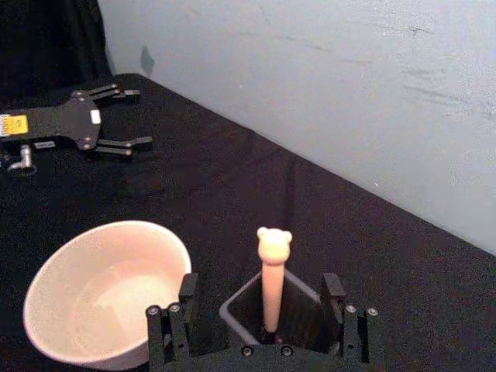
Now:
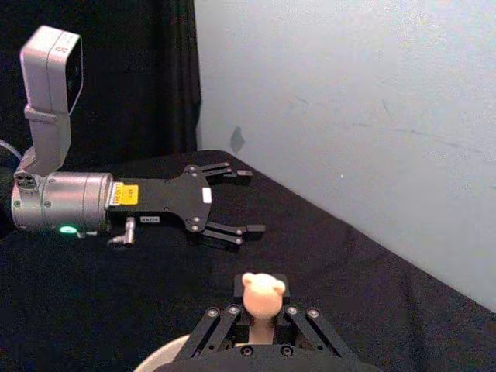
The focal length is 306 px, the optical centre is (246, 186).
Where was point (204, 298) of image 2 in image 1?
[117, 207]
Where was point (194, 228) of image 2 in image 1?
[86, 146]
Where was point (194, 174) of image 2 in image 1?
[82, 99]
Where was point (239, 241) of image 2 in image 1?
[128, 152]
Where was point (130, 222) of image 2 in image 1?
[25, 149]
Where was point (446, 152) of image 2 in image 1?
[311, 54]
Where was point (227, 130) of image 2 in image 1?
[135, 50]
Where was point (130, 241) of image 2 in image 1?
[28, 165]
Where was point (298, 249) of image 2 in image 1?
[203, 157]
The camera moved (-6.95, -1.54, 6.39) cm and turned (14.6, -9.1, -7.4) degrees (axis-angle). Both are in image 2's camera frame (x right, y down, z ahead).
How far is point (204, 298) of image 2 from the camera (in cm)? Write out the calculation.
In image 1: (117, 207)
Lens distortion: small
With the camera's turn undone = (117, 207) rotated by (-14.6, 9.1, 7.4) degrees = (160, 271)
Disparity in x = 160 - 204 = -44 px
Pixels from centre = 160 - 246 = -86 px
Depth = (focal length × move right - pixels from centre × move ahead) / disparity = (306 × (-6.95) - (-86) × 6.39) / (-44) = (-2126.7 - (-549.54)) / (-44) = -1577.16 / (-44) = 35.8 cm
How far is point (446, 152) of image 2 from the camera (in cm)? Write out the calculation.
In image 1: (311, 54)
Lens distortion: small
With the camera's turn undone = (311, 54) rotated by (-14.6, 9.1, 7.4) degrees = (369, 147)
Disparity in x = 369 - 446 = -77 px
Pixels from centre = 369 - 246 = 123 px
Depth = (focal length × move right - pixels from centre × move ahead) / disparity = (306 × (-6.95) - 123 × 6.39) / (-77) = (-2126.7 - 785.97) / (-77) = -2912.67 / (-77) = 37.8 cm
